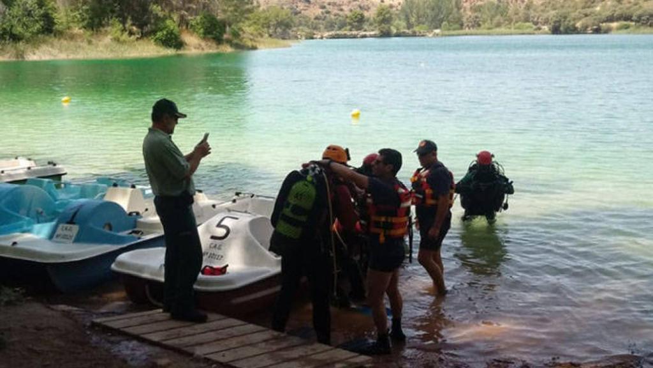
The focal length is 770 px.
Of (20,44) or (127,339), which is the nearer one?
(127,339)

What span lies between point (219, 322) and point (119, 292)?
2.61 m

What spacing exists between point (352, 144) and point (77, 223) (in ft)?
51.4

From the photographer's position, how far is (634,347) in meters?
7.87

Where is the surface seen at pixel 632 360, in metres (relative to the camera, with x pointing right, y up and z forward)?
(2.93, -1.69, 7.43)

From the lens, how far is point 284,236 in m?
6.44

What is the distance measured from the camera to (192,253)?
21.5 ft

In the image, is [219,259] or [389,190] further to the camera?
[219,259]

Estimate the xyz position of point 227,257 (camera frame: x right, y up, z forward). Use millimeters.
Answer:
(-1057, -783, 8305)

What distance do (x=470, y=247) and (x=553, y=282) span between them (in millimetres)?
2017

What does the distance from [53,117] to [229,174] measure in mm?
14293

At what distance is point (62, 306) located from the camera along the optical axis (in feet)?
25.0

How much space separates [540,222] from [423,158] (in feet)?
20.8

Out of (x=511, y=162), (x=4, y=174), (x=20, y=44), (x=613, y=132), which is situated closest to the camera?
(x=4, y=174)

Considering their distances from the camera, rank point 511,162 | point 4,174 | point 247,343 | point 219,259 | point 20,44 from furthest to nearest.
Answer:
point 20,44 > point 511,162 > point 4,174 > point 219,259 > point 247,343

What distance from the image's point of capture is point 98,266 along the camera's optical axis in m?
8.84

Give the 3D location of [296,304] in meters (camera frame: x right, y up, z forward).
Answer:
(-0.33, -1.36, 8.73)

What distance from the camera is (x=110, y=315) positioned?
7.60 metres

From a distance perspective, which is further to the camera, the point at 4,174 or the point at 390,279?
the point at 4,174

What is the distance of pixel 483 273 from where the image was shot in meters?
10.7

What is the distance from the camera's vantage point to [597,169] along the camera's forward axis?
1945 centimetres

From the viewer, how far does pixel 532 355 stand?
7.56 meters

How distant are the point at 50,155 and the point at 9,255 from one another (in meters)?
13.5
